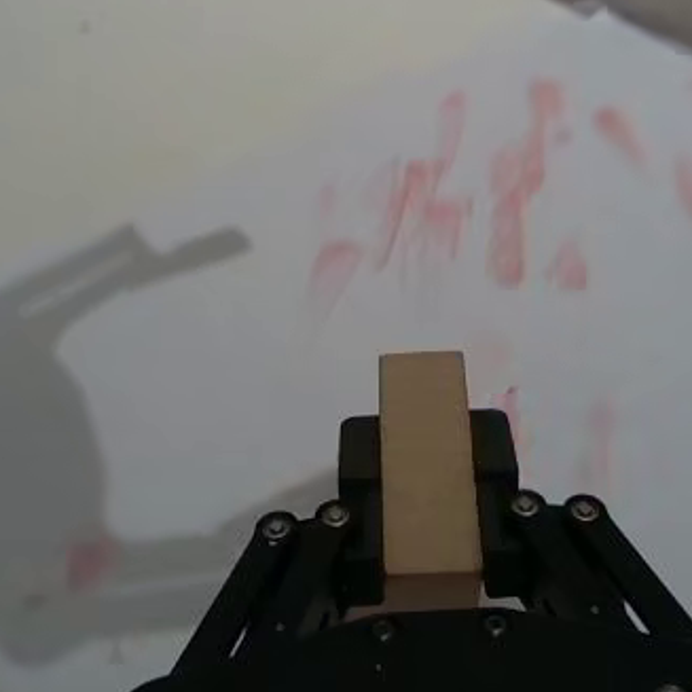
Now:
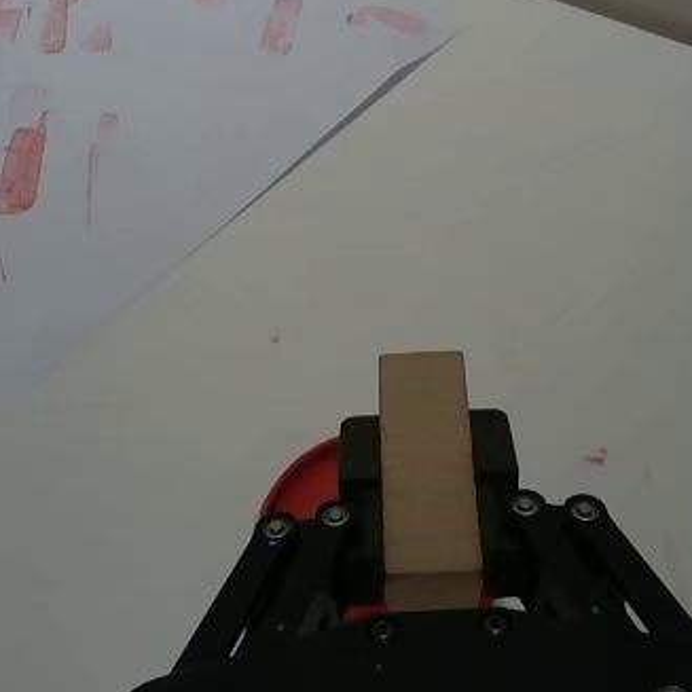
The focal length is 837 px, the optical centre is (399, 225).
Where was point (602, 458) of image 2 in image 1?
out of view
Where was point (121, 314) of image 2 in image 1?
out of view
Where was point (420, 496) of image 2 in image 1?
moved
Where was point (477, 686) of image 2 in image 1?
on the gripper
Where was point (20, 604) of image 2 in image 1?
out of view
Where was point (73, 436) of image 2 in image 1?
out of view
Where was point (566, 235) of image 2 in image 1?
out of view
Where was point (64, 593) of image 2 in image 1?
out of view
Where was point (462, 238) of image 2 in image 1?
out of view
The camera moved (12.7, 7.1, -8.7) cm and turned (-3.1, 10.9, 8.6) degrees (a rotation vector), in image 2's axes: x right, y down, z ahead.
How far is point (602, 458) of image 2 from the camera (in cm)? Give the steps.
In image 1: out of view, so can't triangulate
Depth: about 25.0 cm
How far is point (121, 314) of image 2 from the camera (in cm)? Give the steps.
In image 1: out of view, so can't triangulate
Depth: about 26.2 cm
